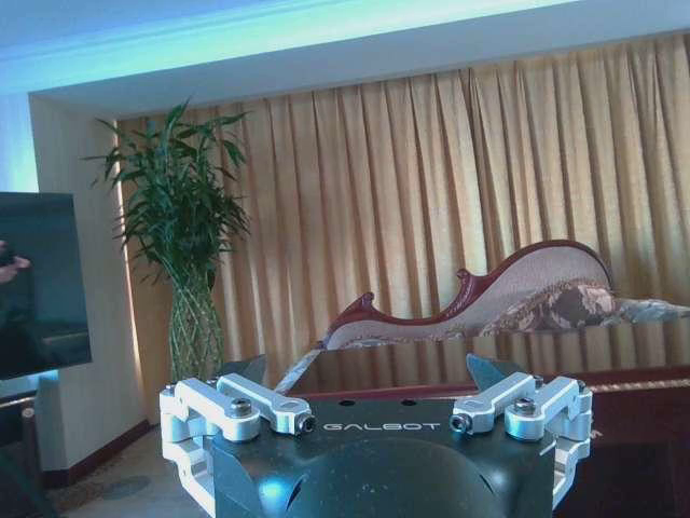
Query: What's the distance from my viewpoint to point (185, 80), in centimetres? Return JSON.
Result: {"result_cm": 257.0}
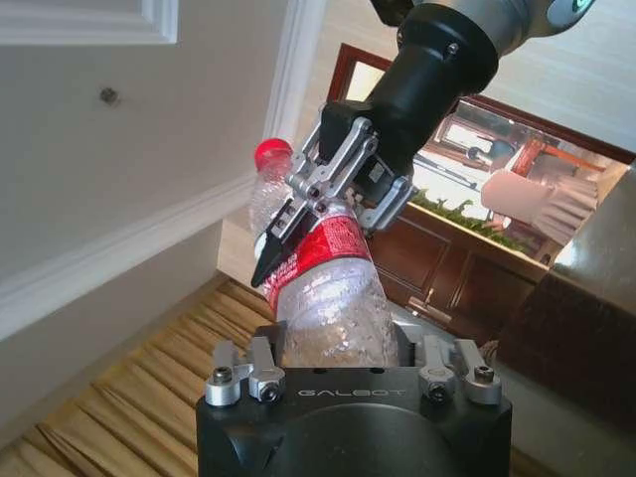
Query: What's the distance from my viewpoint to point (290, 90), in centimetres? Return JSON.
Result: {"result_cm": 255.6}
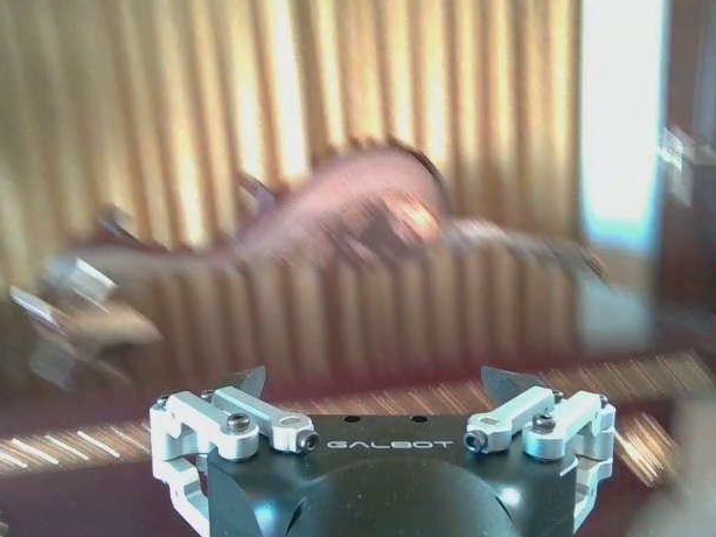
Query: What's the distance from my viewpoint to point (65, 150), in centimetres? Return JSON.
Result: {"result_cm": 224.1}
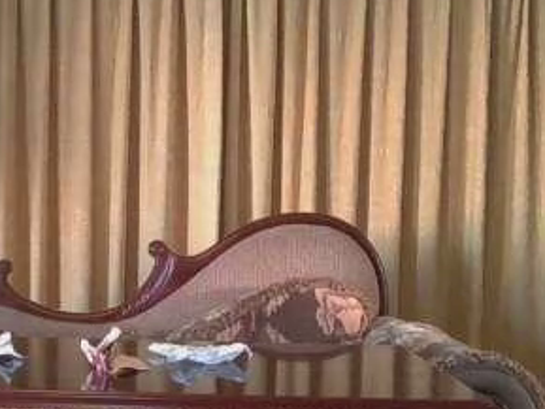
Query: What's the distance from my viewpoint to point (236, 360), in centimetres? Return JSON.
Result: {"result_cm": 124.7}
